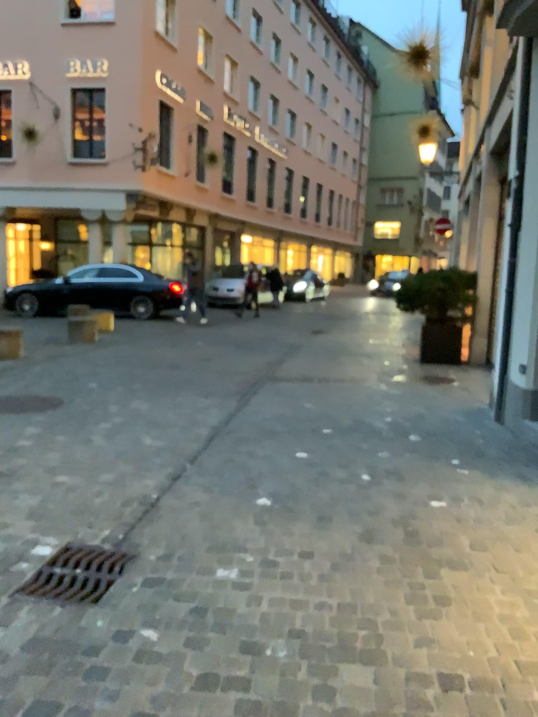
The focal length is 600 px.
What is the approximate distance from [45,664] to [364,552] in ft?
4.82

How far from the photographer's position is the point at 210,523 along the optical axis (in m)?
3.17

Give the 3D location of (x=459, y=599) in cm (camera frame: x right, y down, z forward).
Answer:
(78, 101, 245)

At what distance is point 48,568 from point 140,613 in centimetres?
60

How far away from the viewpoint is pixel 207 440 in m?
4.70

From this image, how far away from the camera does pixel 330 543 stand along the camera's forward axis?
295 cm

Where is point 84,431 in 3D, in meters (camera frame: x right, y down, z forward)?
(-1.43, 0.63, 4.71)

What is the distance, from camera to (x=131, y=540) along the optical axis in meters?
2.98

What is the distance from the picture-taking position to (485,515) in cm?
330

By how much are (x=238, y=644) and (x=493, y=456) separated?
2.78 metres

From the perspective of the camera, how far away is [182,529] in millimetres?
3102

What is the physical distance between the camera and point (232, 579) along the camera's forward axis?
260 centimetres

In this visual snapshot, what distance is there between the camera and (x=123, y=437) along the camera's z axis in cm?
465

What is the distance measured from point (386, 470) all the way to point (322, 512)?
0.84m

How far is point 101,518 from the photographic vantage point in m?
3.23

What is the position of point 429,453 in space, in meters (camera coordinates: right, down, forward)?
(1.16, 0.74, 4.36)

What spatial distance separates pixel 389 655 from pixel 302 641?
1.00 ft
